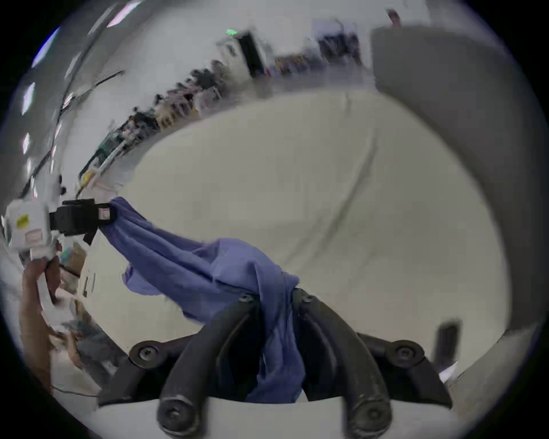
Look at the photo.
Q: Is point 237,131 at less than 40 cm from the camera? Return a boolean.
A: false
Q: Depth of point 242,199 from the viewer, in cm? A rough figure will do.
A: That's 45 cm.
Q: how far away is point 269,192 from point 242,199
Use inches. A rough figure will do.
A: I'd say 3 in.
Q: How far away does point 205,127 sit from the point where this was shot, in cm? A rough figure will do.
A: 93 cm from the camera.
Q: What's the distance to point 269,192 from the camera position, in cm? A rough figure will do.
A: 44 cm from the camera.
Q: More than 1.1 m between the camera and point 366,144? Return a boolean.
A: false
